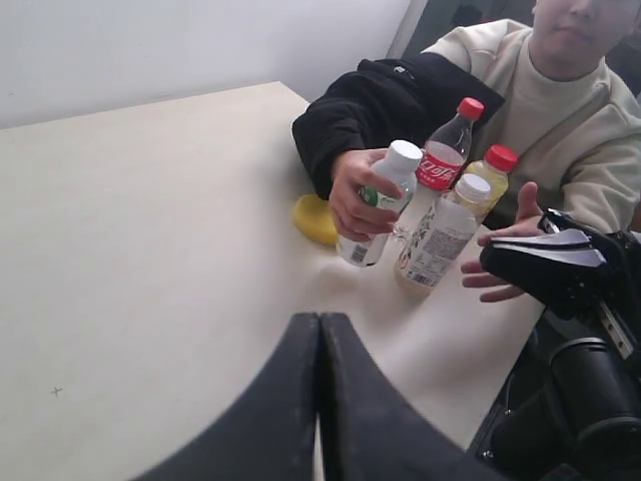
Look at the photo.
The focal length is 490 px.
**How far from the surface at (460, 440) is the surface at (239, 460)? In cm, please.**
54.2 centimetres.

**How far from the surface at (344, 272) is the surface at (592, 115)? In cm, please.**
52.9 centimetres.

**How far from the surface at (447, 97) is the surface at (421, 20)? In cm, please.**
60.7 centimetres.

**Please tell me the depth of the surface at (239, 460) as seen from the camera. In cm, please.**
6.2 centimetres.

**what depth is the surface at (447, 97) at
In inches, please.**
33.7 inches.

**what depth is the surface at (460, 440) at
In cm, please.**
53.4 centimetres.

